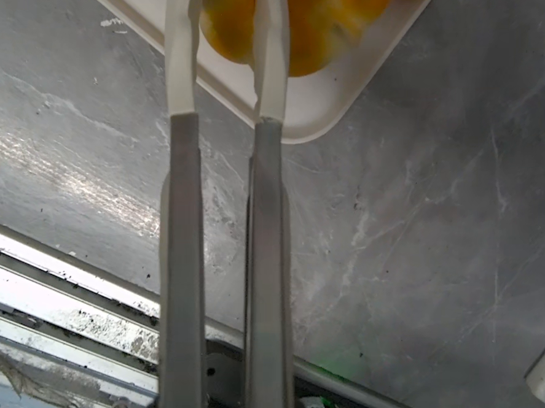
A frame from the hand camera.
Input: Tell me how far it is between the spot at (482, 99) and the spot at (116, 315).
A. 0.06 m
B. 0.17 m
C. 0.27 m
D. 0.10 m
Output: C.
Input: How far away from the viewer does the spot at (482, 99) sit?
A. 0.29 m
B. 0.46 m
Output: A.
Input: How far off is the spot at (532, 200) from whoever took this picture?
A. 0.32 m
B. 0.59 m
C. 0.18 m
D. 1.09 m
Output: A.
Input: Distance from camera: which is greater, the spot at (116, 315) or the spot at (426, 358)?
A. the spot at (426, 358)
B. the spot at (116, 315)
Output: A.
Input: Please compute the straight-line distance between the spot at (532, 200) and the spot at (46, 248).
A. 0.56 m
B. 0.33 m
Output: B.
